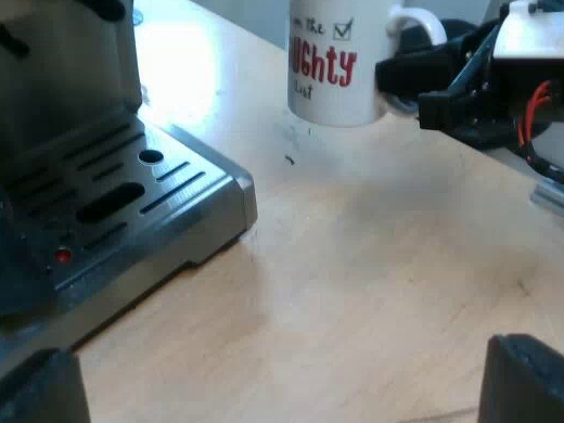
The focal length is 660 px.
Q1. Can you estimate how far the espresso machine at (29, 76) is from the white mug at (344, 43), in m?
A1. Somewhere around 0.208 metres.

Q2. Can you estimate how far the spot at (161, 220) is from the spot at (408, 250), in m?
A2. Somewhere around 0.217 metres.

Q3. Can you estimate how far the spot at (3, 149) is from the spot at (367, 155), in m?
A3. Somewhere around 0.332 metres.

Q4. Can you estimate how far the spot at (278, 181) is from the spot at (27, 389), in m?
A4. Somewhere around 0.497 metres.

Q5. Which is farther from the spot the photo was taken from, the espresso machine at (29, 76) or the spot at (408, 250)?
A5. The spot at (408, 250) is further away.

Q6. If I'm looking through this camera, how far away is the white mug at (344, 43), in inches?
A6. The camera is 17.5 inches from the white mug at (344, 43).

